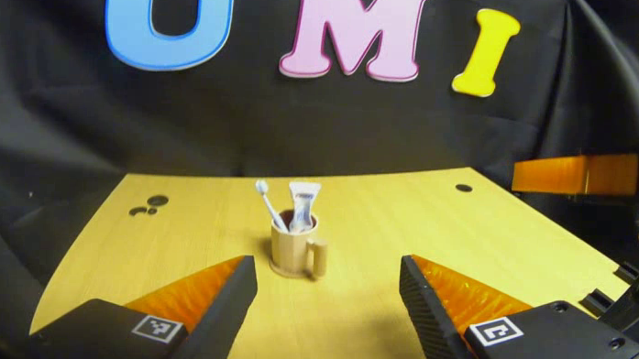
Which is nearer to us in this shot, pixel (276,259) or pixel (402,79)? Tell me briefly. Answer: I'd say pixel (276,259).
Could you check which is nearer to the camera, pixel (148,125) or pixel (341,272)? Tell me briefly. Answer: Pixel (341,272), it seems.
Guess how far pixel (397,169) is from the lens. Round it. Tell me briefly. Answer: It's roughly 35 inches from the lens.
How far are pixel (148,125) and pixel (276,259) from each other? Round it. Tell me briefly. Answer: Around 19 inches, point to point.
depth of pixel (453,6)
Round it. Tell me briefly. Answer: It's roughly 23 inches from the lens.
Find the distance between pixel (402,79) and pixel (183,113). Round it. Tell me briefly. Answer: Approximately 22 inches.
